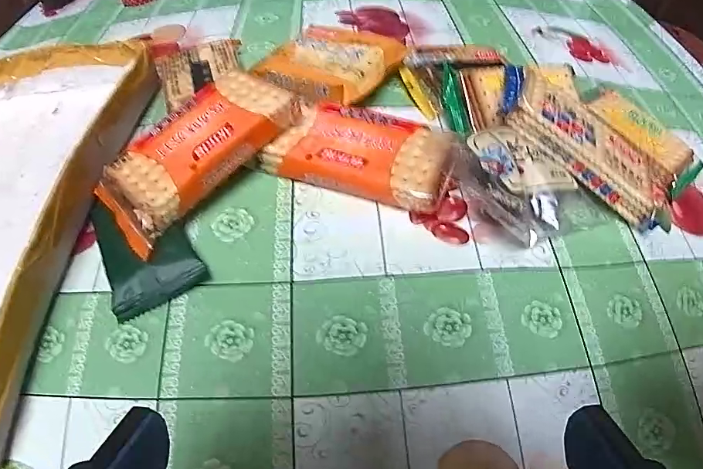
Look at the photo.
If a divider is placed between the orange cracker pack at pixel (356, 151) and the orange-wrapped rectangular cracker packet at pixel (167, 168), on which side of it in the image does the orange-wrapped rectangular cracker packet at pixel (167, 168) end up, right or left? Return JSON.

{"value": "left"}

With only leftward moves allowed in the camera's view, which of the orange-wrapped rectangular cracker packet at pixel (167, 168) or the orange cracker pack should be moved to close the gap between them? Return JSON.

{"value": "the orange cracker pack"}

